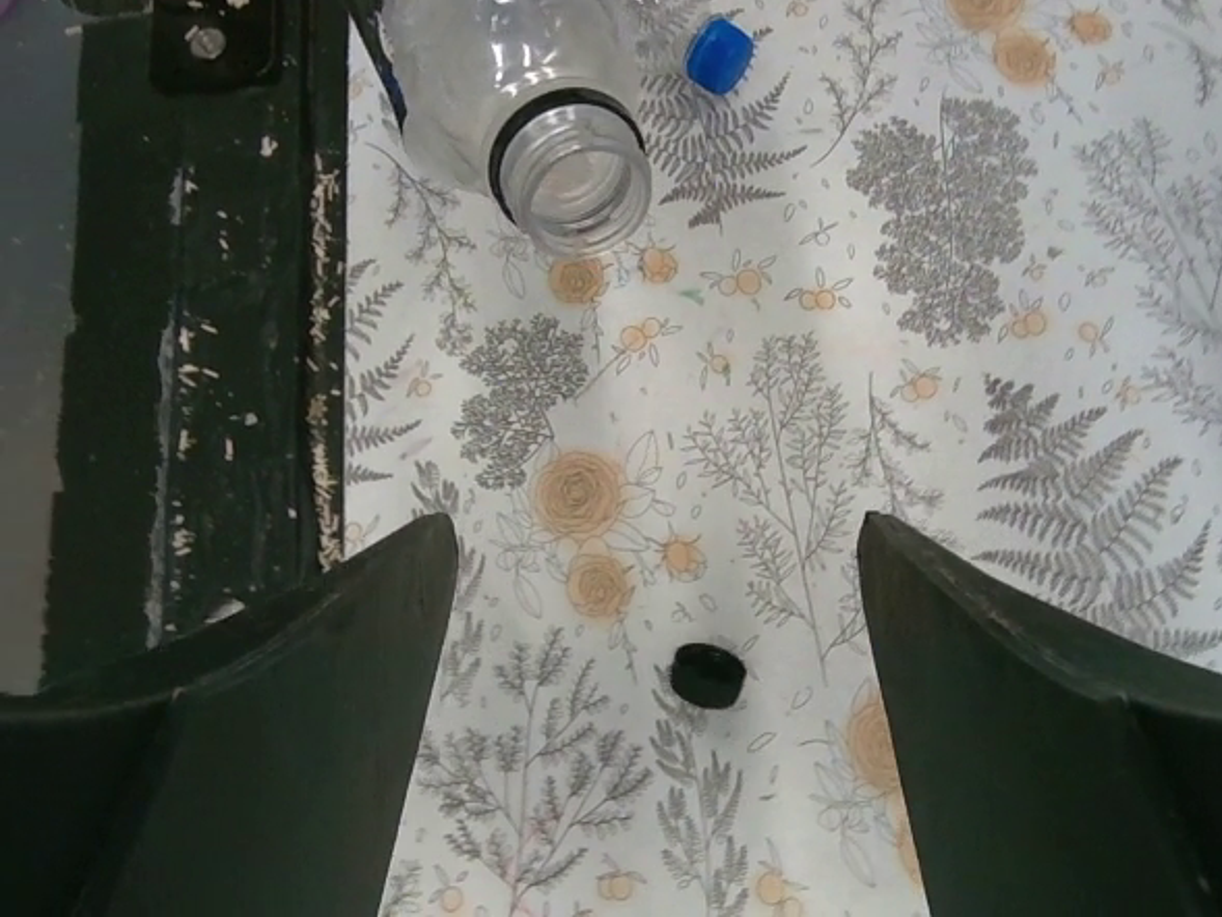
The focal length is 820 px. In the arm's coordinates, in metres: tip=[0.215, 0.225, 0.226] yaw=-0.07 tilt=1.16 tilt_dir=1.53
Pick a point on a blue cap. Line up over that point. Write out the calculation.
Blue cap: pixel (720, 50)
Going straight down, the gripper lands at: (685, 609)
Offset right in the picture ~ 0.017 m
Offset up in the picture ~ 0.244 m
Picture right, in the arm's axes = (cos(yaw), sin(yaw)) = (cos(-0.07), sin(-0.07)) = (0.998, -0.070)
Picture up, in the arm's axes = (-sin(yaw), cos(yaw)) = (0.070, 0.998)
Move = offset right * picture right + offset up * picture up = 0.017 * (0.998, -0.070) + 0.244 * (0.070, 0.998) = (0.034, 0.242) m
Target = tip + move = (0.215, 0.225) + (0.034, 0.242) = (0.249, 0.467) m
Distance to move = sqrt(0.034**2 + 0.242**2) = 0.244 m
Lined up to begin with (within 0.02 m)? 0.244 >= 0.02, so no
